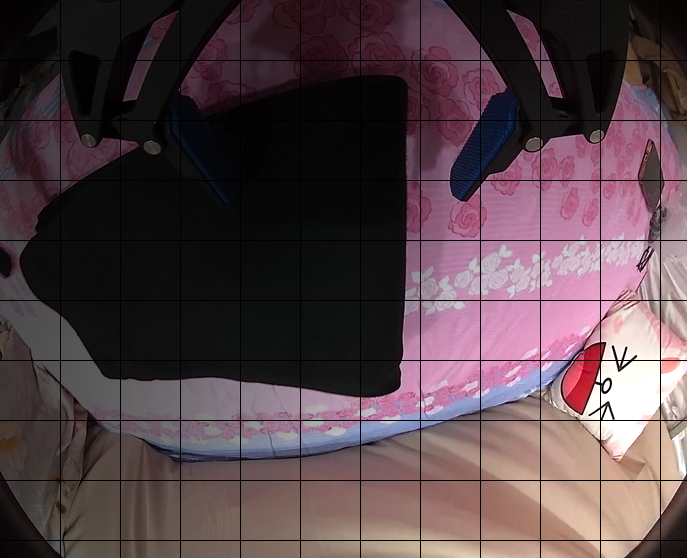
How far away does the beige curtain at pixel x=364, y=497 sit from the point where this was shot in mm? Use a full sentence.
The z-distance from the camera to the beige curtain at pixel x=364, y=497 is 331 millimeters.
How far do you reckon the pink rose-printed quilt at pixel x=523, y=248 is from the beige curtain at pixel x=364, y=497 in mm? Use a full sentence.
The distance of the pink rose-printed quilt at pixel x=523, y=248 from the beige curtain at pixel x=364, y=497 is about 437 millimeters.
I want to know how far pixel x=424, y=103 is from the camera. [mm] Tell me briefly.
Looking through the camera, pixel x=424, y=103 is about 133 millimeters away.
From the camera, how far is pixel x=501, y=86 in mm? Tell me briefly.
Pixel x=501, y=86 lies at roughly 123 millimeters from the camera.
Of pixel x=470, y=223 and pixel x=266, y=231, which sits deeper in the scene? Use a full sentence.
Of pixel x=470, y=223 and pixel x=266, y=231, the more distant from the viewpoint is pixel x=470, y=223.
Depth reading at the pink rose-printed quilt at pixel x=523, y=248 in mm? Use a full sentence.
Looking through the camera, the pink rose-printed quilt at pixel x=523, y=248 is about 220 millimeters away.
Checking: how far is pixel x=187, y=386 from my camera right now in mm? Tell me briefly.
The range from the camera to pixel x=187, y=386 is 285 millimeters.
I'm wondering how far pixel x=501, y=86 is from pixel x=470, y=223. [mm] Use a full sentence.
The segment joining pixel x=470, y=223 and pixel x=501, y=86 has a length of 115 millimeters.
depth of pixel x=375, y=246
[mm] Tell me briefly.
The distance between the lens and pixel x=375, y=246 is 148 millimeters.
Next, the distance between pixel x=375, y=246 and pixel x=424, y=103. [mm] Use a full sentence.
The direct distance between pixel x=375, y=246 and pixel x=424, y=103 works out to 98 millimeters.
